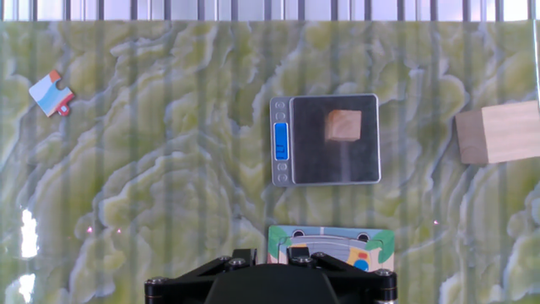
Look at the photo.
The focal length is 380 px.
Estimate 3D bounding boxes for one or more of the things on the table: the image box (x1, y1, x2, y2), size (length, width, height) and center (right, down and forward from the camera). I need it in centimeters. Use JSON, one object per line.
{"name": "wooden block", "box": [326, 110, 362, 141], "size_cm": [3.4, 3.3, 4.7], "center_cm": [8.1, -2.8, 43.5]}
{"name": "digital kitchen scale", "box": [270, 94, 381, 187], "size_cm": [12.5, 10.3, 4.6], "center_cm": [6.4, -1.4, 43.4]}

